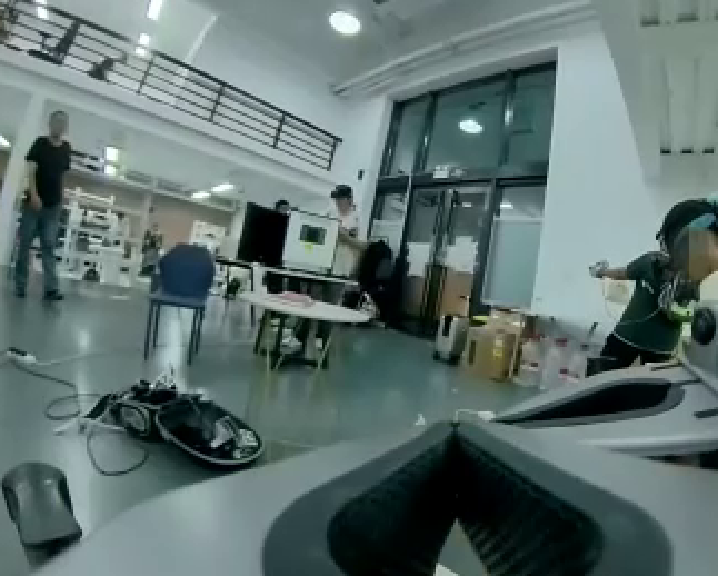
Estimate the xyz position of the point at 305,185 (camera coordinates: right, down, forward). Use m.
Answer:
(-1.047, -1.900, 6.274)

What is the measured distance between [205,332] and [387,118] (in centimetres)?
487.8

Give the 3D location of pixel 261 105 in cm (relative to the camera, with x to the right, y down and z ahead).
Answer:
(-193.1, -327.8, 579.0)

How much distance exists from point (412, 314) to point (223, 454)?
4164mm

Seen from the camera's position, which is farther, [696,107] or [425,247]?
[425,247]

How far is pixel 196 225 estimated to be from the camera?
21.429 feet

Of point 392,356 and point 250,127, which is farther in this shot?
point 250,127

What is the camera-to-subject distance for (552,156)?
3.414m

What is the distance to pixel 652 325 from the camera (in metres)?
1.737

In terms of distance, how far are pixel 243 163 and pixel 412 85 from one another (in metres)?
3.206

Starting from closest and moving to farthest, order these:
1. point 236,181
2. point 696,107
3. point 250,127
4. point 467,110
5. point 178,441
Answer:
point 178,441 < point 696,107 < point 467,110 < point 250,127 < point 236,181

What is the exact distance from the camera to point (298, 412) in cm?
191.7

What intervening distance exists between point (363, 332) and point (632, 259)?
3.585m

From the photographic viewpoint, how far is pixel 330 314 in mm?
1250

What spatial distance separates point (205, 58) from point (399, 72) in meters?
3.508

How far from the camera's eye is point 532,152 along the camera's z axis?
3.915 metres

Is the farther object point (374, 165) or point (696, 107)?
point (374, 165)

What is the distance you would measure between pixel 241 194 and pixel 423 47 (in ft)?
15.040

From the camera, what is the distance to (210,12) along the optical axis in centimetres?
479.5

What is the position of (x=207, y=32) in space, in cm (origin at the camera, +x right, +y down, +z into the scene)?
(-303.1, -450.2, 518.7)

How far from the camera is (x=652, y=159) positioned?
223.3 cm

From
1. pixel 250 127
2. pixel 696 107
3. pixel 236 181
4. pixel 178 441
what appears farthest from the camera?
pixel 236 181

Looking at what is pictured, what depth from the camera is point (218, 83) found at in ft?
17.287
